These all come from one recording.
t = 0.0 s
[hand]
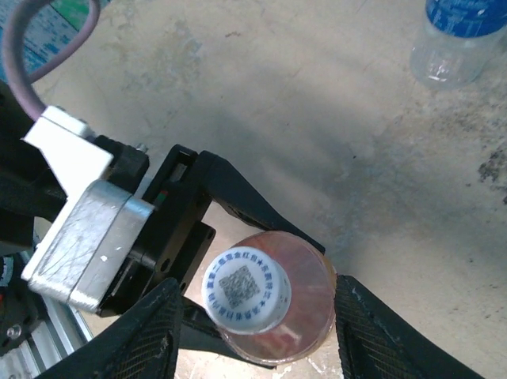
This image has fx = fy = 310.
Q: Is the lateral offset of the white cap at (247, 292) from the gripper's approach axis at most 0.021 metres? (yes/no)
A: yes
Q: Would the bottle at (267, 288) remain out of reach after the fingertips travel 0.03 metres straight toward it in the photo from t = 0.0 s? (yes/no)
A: no
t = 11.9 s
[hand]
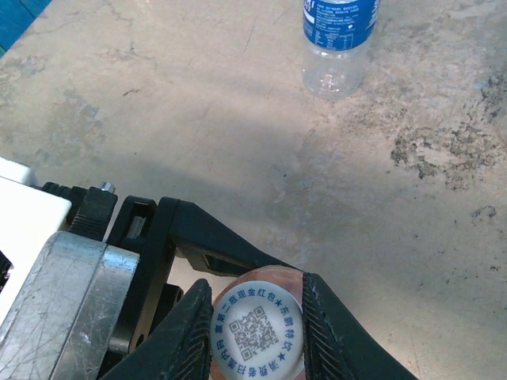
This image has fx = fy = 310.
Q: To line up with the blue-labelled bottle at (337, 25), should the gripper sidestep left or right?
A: right
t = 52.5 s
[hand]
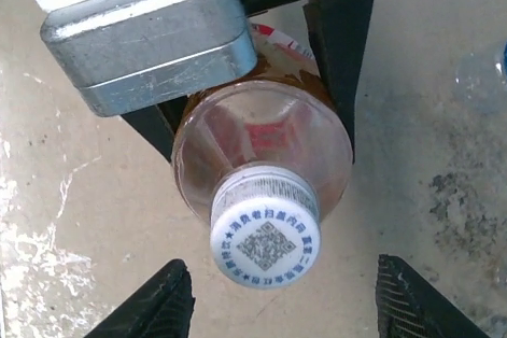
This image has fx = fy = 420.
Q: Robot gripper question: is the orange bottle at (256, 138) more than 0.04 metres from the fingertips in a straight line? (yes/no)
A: yes
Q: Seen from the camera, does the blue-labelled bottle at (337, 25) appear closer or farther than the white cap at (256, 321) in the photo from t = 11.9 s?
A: farther
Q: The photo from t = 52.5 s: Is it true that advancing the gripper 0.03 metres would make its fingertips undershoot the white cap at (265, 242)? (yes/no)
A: no
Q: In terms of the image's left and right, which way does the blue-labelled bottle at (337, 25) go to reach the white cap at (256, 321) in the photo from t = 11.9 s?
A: left
